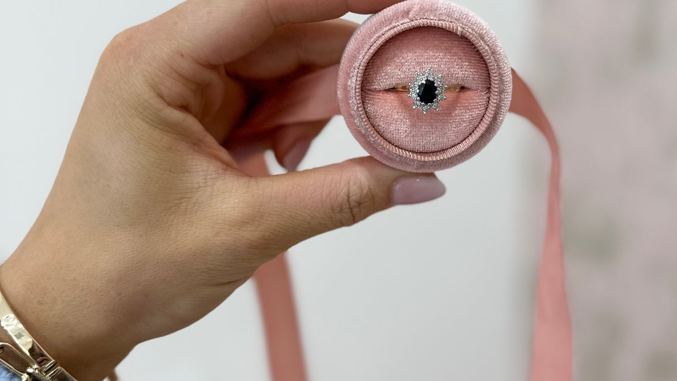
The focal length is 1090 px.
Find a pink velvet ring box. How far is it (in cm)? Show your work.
Position in the image: (410, 58)
Edges: (356, 138), (492, 31)
Apparent size = √((492 - 356)² + (138 - 31)²) = 173 px
True size ≈ 4.8 cm
Depth = focal length · true size / apparent size = 1090 · 4.8 / 173 = 30.2 cm
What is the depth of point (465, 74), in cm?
30.2
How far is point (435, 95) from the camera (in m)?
0.299
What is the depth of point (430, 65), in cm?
29.9
